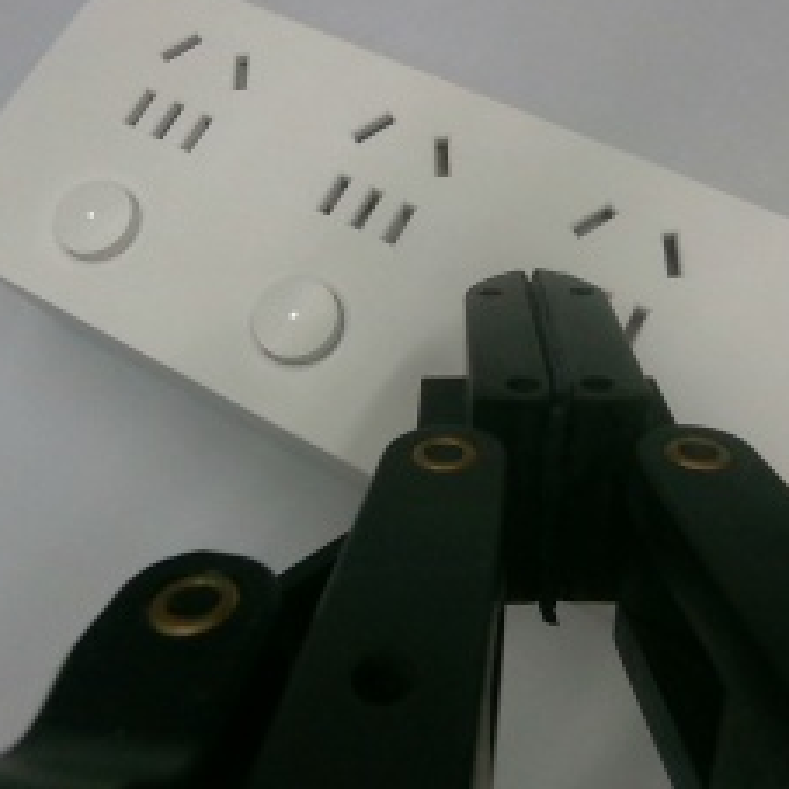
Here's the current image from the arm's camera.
Which way should the camera turn, left or right, for the white power strip to still be visible after whatever is at the centre of the current view has left the frame?
left

A graduated filter darkens the photo progressively toward its top edge. Which of the white power strip or the round white button at (300, 311) gets darkened more?
the white power strip

